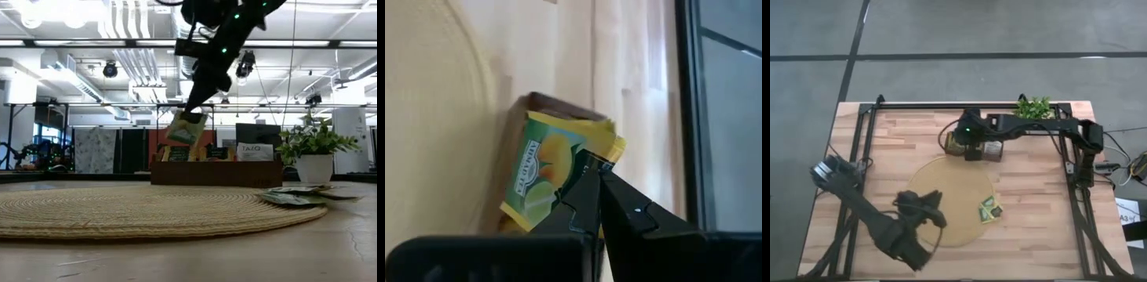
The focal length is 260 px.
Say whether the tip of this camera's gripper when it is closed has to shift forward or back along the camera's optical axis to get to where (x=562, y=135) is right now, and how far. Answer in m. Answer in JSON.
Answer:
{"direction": "forward", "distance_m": 0.028}

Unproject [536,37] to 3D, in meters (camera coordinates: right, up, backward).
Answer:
(-0.039, 0.111, -0.275)

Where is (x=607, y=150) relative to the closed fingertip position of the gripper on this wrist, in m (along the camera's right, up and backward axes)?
(0.002, 0.015, -0.006)

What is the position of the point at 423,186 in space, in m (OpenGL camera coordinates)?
(-0.122, -0.037, -0.210)

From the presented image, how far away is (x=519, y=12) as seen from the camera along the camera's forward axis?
271 mm

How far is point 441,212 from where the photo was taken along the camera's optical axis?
213mm

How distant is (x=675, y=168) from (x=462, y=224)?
25.5cm

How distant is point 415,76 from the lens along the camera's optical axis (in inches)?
8.66

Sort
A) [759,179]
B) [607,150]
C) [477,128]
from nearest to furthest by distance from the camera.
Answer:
[607,150] < [477,128] < [759,179]

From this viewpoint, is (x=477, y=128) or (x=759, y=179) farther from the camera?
(x=759, y=179)

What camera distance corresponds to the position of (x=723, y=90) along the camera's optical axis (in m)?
1.81

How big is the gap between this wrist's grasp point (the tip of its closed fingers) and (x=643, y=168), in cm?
21.2

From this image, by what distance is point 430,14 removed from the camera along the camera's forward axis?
0.762 feet

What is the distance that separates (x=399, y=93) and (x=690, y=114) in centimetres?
32.5

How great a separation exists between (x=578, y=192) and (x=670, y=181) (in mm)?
271

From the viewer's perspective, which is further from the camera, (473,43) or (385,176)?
(473,43)

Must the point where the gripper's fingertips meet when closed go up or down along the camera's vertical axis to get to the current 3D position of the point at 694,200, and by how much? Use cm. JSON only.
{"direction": "down", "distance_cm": 5.7}

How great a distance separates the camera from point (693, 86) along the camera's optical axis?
0.34 meters

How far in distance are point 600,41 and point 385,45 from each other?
216mm

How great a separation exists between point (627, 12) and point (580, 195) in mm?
324

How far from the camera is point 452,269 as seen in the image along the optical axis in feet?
0.12

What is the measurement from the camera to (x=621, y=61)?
12.56 inches

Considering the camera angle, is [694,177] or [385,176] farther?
[694,177]

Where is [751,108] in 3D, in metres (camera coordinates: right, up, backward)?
(1.361, 0.249, -1.916)

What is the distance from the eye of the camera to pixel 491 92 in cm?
24.5

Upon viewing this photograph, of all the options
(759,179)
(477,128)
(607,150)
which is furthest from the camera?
(759,179)

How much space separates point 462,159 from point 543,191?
0.12 m
